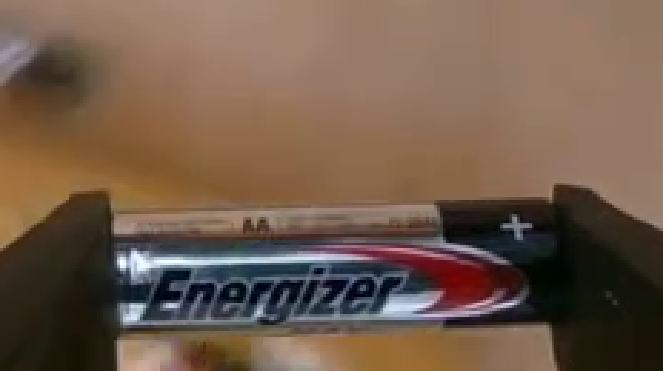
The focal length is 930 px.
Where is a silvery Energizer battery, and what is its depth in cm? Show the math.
Position in the image: (281, 269)
Edges: (119, 275), (553, 261)
Size in the image = sqrt((553 - 119)^2 + (275 - 261)^2) = 434 px
Physical size: about 4.4 cm
Depth = focal length * physical size / size in the image = 930 * 4.4 / 434 = 9.4 cm
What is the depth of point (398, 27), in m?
0.181
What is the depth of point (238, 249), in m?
0.090
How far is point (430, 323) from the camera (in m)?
0.092
